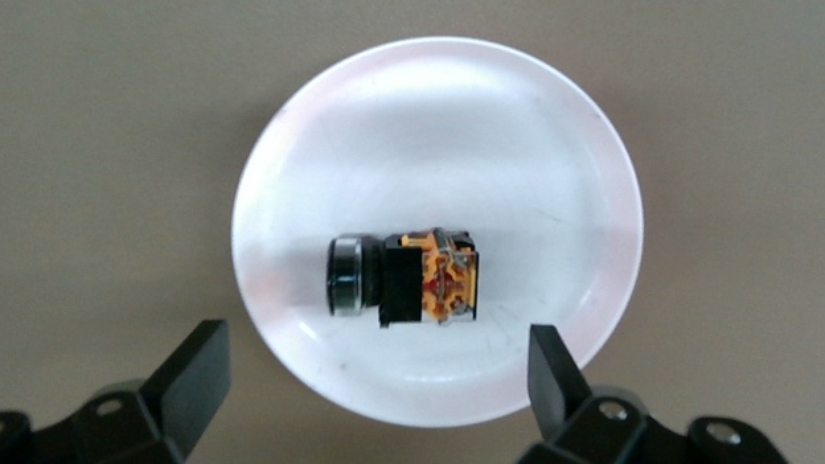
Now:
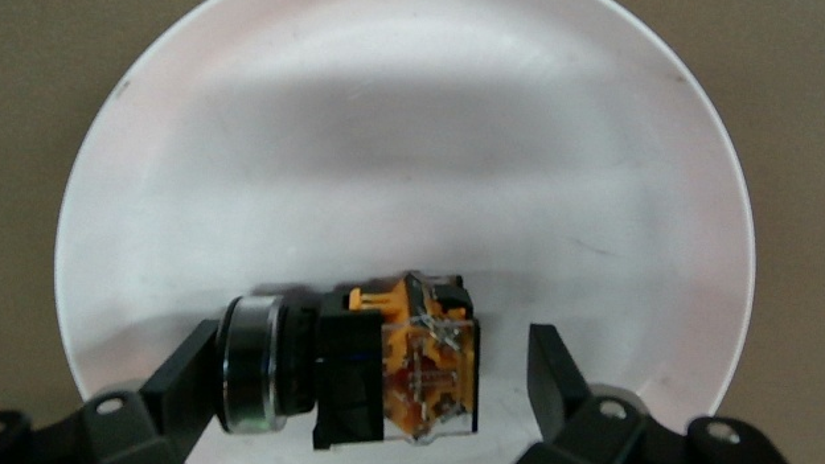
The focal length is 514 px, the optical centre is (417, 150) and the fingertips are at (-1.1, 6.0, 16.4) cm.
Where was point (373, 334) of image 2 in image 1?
[416, 259]
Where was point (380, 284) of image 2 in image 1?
[419, 234]
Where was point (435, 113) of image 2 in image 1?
[455, 130]
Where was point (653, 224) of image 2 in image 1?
[586, 202]
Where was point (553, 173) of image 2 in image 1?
[524, 169]
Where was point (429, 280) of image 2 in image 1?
[447, 233]
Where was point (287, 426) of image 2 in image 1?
[366, 312]
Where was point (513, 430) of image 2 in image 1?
[498, 333]
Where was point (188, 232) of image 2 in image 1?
[301, 199]
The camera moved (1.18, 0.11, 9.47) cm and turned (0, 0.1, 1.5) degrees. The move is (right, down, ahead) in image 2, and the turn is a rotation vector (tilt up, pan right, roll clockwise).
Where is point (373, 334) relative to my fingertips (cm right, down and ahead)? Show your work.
Same point in image 1: (416, 259)
Lens distortion: small
Corrected for the turn = (416, 259) rotated by (0, -0.1, -1.5) degrees = (418, 259)
Parallax in y = 259 - 334 = -75 px
Pixels from centre = 259 - 150 = 109 px
Depth = (focal length * move down - pixels from centre * move ahead) / parallax = (514 * 0.11 - 109 * 9.47) / (-75) = (56.54 - 1032.23) / (-75) = -975.69 / (-75) = 13.0 cm
Right of the camera = (x - centre x) * depth / focal length = (373 - 417) * 13.0 / 514 = -1.1 cm
Down from the camera = (y - centre y) * depth / focal length = (334 - 150) * 13.0 / 514 = 4.7 cm
From the fingertips = (right, down, depth) - fingertips = (-1.1, 4.7, 13.0) - (-1.1, 6.0, 16.4) = (0.0, -1.3, -3.4) cm
Between the fingers? maybe
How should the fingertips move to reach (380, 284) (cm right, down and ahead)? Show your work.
Same point in image 1: (419, 234)
Lens distortion: small
Corrected for the turn = (419, 234) rotated by (0, -0.1, -1.5) degrees = (420, 234)
Parallax in y = 234 - 284 = -50 px
Pixels from centre = 234 - 150 = 84 px
Depth = (focal length * move down - pixels from centre * move ahead) / parallax = (514 * 0.11 - 84 * 9.47) / (-50) = (56.54 - 795.48) / (-50) = -738.94 / (-50) = 14.8 cm
Right of the camera = (x - centre x) * depth / focal length = (380 - 417) * 14.8 / 514 = -1.1 cm
Down from the camera = (y - centre y) * depth / focal length = (284 - 150) * 14.8 / 514 = 3.9 cm
From the fingertips = (right, down, depth) - fingertips = (-1.1, 3.9, 14.8) - (-1.1, 6.0, 16.4) = (0.0, -2.1, -1.6) cm
Between the fingers? no
